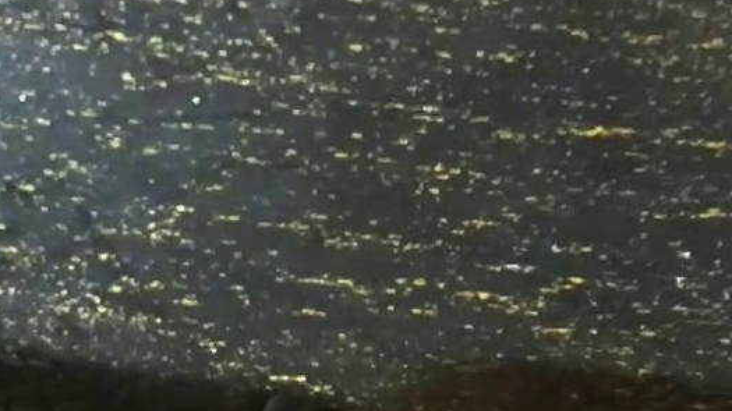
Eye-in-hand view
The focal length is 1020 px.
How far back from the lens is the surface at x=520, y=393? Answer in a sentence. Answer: The depth is 259 mm.
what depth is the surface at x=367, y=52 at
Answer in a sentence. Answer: I'd say 247 mm.
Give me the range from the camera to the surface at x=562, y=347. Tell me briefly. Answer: Roughly 259 mm.
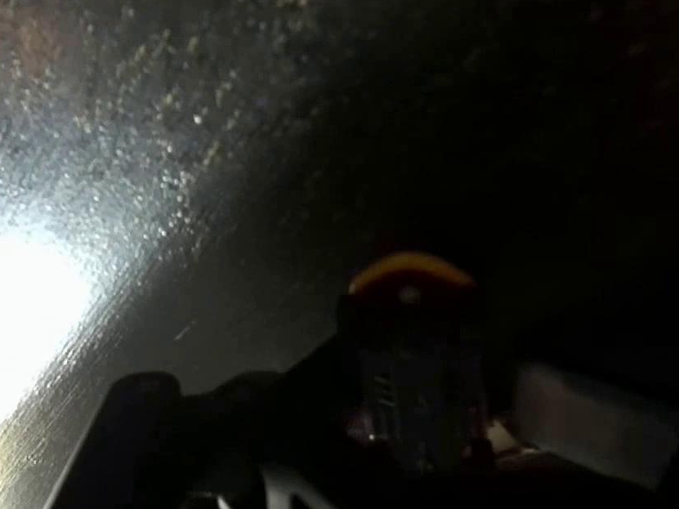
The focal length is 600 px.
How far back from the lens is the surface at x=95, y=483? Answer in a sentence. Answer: The depth is 91 mm.
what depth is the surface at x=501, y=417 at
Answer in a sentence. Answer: I'd say 159 mm.
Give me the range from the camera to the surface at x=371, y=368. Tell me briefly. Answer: Roughly 126 mm.
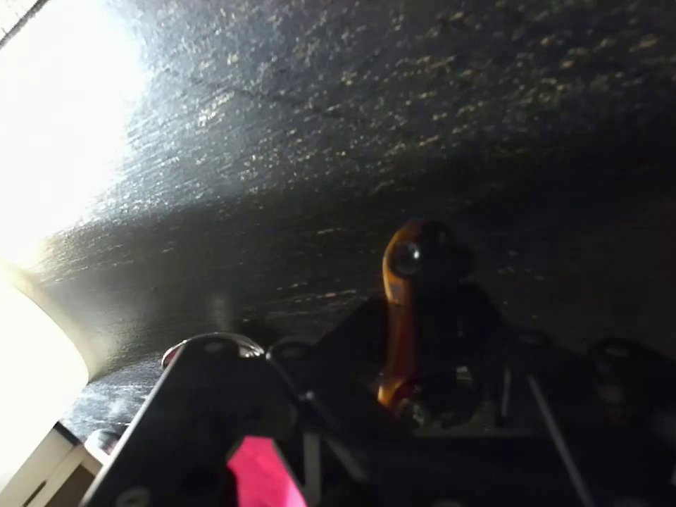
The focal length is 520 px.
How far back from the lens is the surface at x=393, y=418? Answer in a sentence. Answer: The depth is 92 mm.
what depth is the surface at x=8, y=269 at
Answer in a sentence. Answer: I'd say 361 mm.
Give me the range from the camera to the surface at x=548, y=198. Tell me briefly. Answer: Roughly 159 mm.
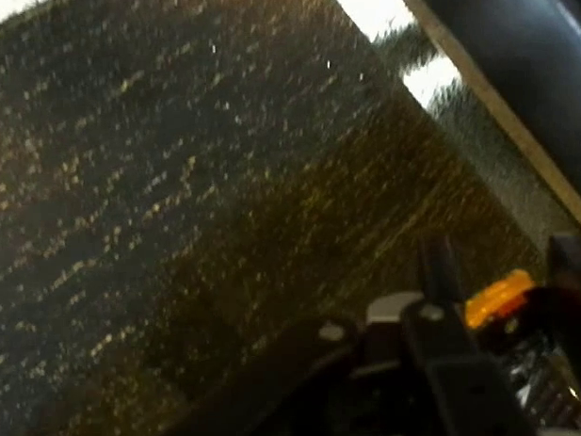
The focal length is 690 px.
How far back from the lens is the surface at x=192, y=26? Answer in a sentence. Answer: The depth is 294 mm.
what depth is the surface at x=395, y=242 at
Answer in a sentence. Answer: I'd say 305 mm.
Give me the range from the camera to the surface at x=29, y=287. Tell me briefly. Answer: Roughly 241 mm.
